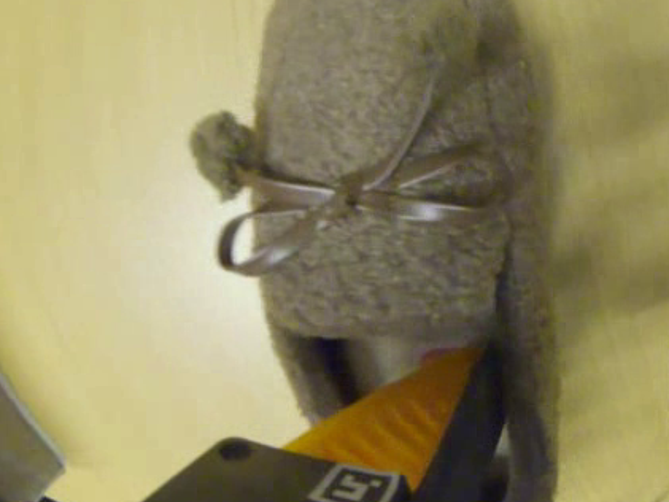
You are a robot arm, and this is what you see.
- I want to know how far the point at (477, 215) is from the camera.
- It's about 4.8 inches away.
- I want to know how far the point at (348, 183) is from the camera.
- It's about 4.8 inches away.
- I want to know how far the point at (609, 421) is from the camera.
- It's about 7.8 inches away.
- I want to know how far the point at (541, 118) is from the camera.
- It's about 7.1 inches away.
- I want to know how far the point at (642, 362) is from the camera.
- It's about 7.5 inches away.
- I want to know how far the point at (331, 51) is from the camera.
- It's about 5.0 inches away.
